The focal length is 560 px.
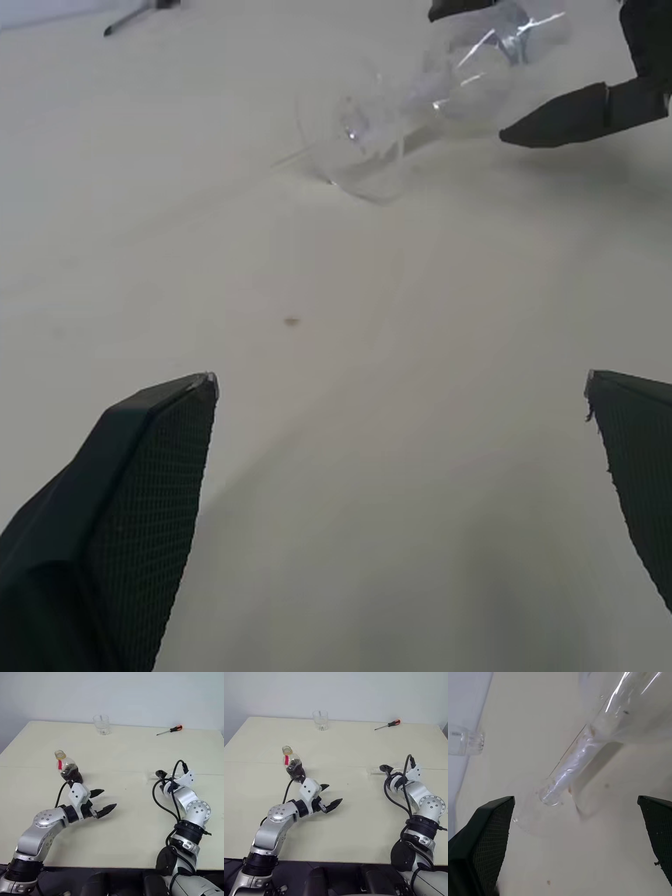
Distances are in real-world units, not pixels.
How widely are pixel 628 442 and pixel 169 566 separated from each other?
73 mm

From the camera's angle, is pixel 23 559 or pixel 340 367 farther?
pixel 340 367

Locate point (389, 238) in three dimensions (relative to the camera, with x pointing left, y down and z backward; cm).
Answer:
(-2.4, -4.3, -24.5)

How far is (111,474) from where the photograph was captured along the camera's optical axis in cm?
6.5

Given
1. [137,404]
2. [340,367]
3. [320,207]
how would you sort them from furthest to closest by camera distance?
[320,207] > [340,367] > [137,404]

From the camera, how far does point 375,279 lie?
0.23 m

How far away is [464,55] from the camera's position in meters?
0.30

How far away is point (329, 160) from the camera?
29.2cm

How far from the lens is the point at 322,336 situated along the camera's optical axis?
204 millimetres

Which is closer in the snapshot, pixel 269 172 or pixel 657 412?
pixel 657 412

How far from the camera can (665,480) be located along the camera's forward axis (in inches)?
2.97

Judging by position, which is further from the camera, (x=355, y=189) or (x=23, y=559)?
(x=355, y=189)

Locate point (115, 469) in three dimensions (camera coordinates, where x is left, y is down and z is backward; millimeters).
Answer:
(26, 16, -66)

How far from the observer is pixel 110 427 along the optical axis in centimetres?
7.4

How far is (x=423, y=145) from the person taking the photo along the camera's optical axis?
0.969 ft

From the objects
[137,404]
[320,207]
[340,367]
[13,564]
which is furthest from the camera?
[320,207]

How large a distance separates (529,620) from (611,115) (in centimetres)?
21.3

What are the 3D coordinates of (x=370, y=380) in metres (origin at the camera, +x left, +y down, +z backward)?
(-0.012, 0.015, -0.188)

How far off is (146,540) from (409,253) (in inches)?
7.29

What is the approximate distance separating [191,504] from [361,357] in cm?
11.4

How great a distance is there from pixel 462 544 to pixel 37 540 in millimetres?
100

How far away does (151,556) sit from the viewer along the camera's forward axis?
72mm

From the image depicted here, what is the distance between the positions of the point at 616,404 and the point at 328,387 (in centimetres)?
10.8
